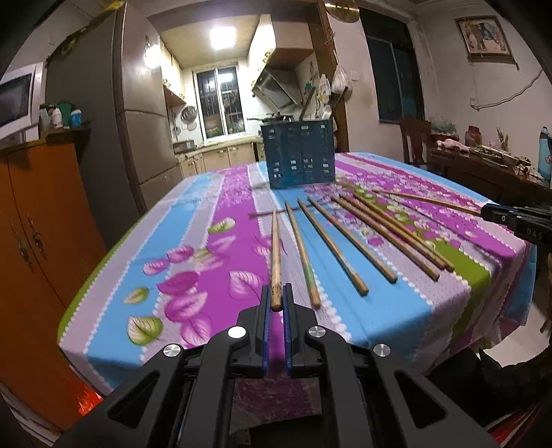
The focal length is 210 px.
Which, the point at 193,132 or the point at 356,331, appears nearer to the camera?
the point at 356,331

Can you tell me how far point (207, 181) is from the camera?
2.104 ft

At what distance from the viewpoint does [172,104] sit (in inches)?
100.68

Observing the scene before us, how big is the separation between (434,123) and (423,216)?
2.240m

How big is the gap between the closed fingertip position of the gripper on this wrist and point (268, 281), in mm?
66

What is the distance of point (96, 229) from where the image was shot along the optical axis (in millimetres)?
711

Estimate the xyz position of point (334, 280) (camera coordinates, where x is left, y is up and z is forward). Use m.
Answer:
(-0.053, -0.041, 0.183)

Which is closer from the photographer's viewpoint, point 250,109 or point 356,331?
point 356,331

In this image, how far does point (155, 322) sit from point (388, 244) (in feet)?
0.832

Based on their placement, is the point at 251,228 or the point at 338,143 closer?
the point at 251,228

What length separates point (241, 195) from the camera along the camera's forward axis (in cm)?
44.3

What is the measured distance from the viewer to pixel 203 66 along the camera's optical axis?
2.623 m

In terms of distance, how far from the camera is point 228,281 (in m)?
0.202

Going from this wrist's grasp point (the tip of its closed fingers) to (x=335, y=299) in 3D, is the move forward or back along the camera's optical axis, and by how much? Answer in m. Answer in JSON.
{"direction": "forward", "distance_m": 0.032}

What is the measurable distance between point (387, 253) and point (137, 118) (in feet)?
3.571

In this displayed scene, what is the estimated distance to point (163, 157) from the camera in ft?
3.384

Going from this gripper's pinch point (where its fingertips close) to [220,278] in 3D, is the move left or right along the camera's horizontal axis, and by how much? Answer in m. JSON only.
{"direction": "left", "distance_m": 0.055}

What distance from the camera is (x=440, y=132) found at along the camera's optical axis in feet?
4.825

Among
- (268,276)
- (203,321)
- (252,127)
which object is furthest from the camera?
(252,127)

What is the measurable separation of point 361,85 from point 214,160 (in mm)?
2335

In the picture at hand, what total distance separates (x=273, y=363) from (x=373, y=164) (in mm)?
640

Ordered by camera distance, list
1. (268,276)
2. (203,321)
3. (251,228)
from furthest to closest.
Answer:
(251,228), (268,276), (203,321)

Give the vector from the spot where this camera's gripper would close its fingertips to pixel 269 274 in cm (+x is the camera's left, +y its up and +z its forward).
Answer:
(0.5, -0.4, 7.3)

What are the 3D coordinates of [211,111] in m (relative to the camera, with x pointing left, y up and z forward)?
(1.094, 2.123, 3.094)

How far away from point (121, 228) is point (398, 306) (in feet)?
3.579

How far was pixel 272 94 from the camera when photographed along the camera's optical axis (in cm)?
243.1

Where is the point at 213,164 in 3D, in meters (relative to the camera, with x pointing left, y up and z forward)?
(0.940, 1.073, 3.009)
